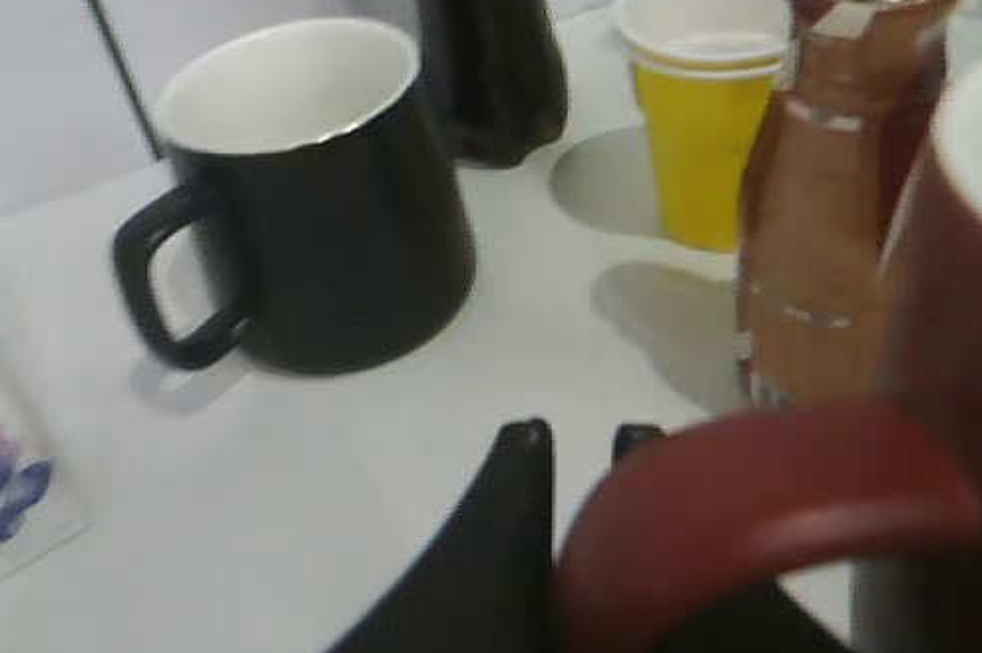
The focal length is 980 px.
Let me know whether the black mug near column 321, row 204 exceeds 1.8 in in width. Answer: Yes.
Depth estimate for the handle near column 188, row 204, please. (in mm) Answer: The handle near column 188, row 204 sits about 279 mm away.
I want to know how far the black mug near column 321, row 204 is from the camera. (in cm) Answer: About 28.3 cm.
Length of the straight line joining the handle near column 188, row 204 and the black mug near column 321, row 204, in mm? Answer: 37 mm or so.
